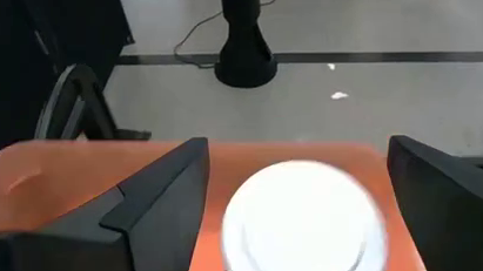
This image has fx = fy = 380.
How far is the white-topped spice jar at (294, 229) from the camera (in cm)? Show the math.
Real size ≈ 4.4 cm
Endpoints: (222, 229), (384, 229)
Size in pixels = 384 − 222 = 162 px
Depth = focal length × real size ÷ size in pixels = 380 × 4.4 ÷ 162 = 10.3 cm
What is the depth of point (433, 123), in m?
1.338
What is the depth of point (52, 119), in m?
0.219
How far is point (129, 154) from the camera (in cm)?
17.7
